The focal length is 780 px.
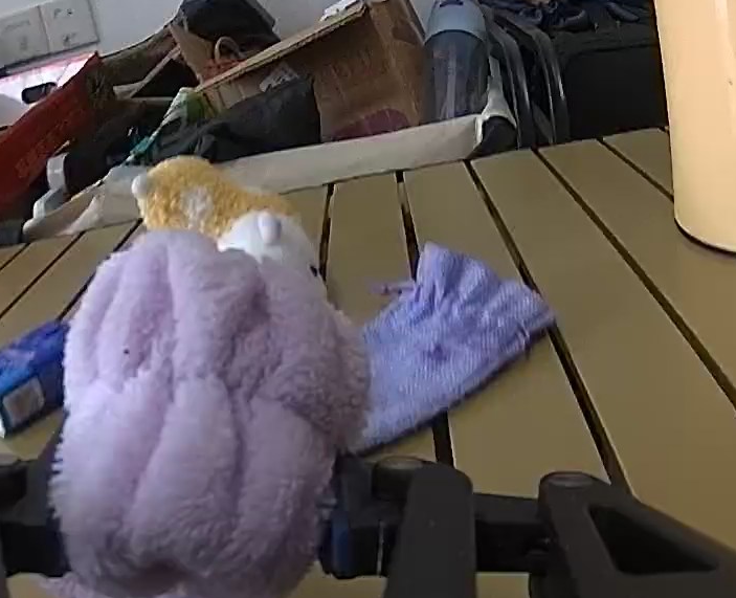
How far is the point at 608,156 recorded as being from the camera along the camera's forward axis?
23.46 inches

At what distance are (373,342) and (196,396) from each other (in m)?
0.280

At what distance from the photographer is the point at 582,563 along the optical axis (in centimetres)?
7.6

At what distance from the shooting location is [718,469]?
0.249 metres

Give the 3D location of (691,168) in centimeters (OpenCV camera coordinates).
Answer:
(18.3, -6.8, 40.4)

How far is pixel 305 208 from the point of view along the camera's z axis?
2.049ft

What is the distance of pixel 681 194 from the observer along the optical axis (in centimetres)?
42.8

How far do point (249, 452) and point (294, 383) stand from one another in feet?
0.040

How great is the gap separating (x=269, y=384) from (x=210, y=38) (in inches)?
38.57

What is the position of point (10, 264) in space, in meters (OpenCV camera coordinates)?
(-0.318, -0.029, 0.646)

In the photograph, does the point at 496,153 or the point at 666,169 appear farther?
the point at 496,153

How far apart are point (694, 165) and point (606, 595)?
38.1cm

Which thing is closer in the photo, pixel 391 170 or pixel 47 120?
pixel 391 170

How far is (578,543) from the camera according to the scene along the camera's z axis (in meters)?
0.081

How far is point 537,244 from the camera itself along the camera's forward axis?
18.21 inches

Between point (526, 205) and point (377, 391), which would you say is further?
point (526, 205)

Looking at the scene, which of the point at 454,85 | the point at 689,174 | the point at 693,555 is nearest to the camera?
the point at 693,555

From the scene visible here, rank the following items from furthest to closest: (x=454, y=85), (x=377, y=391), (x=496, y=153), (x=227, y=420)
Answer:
(x=454, y=85)
(x=496, y=153)
(x=377, y=391)
(x=227, y=420)

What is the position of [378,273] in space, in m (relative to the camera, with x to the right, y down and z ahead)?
(0.006, -0.015, 0.473)

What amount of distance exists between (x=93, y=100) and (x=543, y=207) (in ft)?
2.152

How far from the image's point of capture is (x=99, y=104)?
0.945 metres

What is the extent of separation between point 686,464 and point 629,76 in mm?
657

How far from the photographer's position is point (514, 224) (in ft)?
1.650
